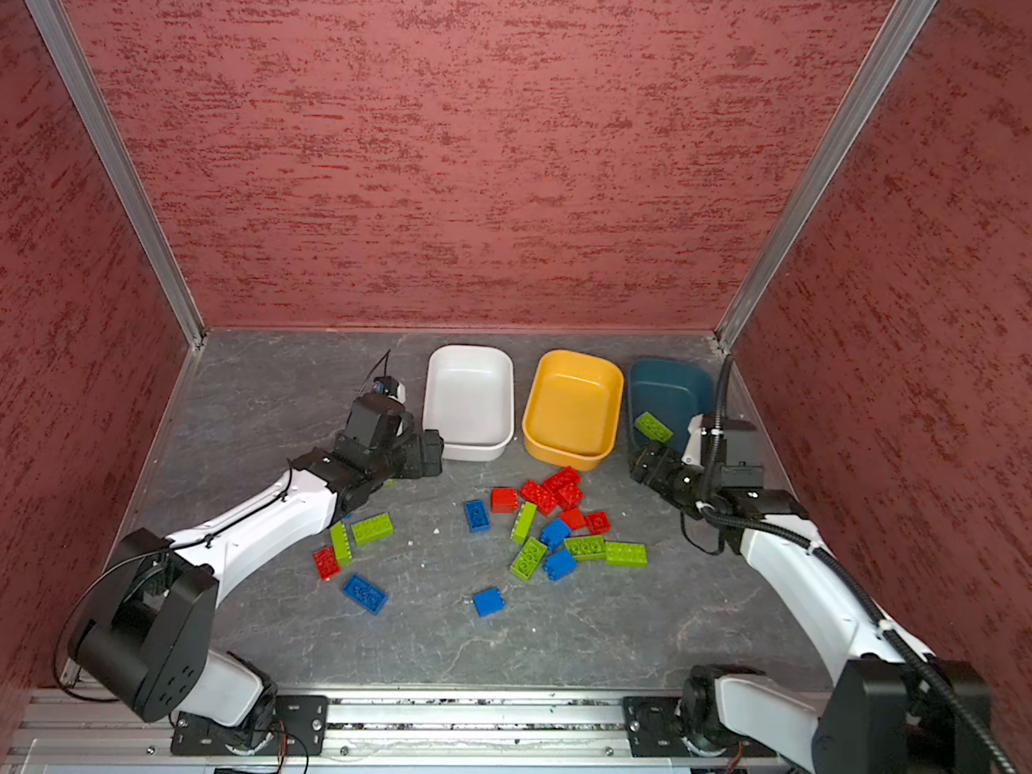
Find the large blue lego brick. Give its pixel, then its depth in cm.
(365, 595), 85.9 cm
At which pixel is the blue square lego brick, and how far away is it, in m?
(488, 601), 0.870 m
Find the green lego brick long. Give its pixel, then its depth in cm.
(365, 532), 92.3 cm
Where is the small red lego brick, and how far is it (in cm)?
(325, 560), 89.1 cm
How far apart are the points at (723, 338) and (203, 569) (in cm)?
119.7
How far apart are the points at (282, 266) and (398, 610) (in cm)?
70.0
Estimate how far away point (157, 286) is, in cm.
113.4
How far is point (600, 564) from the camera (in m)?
0.91
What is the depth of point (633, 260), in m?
1.12
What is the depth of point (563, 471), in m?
0.99
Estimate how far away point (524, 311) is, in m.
1.23
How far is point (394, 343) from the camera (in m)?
1.22
